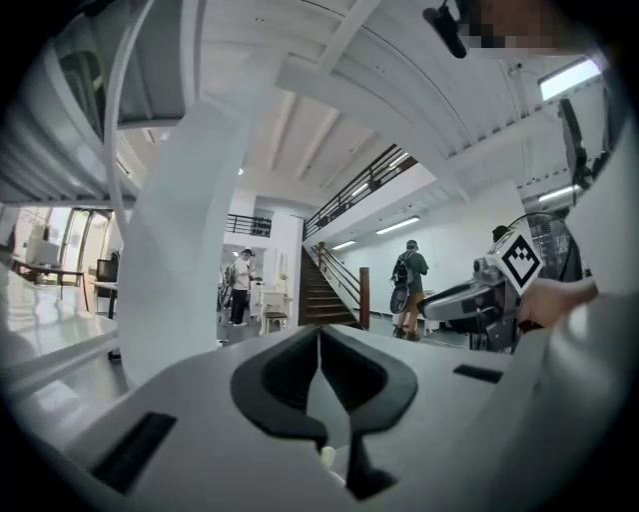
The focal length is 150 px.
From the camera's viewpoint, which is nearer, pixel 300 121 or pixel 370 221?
pixel 370 221

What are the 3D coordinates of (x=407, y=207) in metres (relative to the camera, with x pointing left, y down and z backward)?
(-2.204, -1.093, -3.298)

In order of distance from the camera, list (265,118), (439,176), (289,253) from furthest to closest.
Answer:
(265,118) → (289,253) → (439,176)

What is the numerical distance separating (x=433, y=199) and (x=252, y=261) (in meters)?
4.44

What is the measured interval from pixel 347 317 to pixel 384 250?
241.7cm

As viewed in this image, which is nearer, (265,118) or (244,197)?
(265,118)

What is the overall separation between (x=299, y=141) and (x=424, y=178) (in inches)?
216.63

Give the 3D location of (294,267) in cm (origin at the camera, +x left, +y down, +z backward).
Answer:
(41.4, 26.8, -261.3)

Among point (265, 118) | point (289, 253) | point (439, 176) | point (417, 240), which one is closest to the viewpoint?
point (439, 176)

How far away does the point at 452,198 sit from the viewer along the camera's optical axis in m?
2.64

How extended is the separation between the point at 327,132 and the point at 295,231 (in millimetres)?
4702

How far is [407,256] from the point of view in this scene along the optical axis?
2.44 meters

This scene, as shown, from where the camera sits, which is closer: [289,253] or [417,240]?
[289,253]

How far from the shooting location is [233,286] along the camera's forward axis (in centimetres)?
297.6

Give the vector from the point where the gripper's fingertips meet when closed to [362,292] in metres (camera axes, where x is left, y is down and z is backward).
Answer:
(-0.984, 0.831, -3.065)

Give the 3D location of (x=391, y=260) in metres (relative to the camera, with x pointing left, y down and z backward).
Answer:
(-2.187, 0.245, -4.185)

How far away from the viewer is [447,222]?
2.83 meters

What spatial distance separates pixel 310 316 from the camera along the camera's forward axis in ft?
9.79

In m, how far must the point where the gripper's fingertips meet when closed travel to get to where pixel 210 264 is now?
0.42

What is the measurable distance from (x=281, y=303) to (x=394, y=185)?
3221 millimetres

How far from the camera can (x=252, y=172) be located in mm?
7098

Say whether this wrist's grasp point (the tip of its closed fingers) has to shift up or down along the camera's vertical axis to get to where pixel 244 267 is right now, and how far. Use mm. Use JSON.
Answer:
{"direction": "down", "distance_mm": 283}

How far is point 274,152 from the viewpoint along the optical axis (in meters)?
6.04

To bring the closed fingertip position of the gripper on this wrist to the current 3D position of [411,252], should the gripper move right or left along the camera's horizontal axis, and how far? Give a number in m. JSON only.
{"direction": "right", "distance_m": 1.668}

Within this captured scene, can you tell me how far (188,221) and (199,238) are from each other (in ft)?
0.17

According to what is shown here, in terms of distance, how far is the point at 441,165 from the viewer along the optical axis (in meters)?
1.67

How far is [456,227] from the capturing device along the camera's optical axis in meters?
2.64
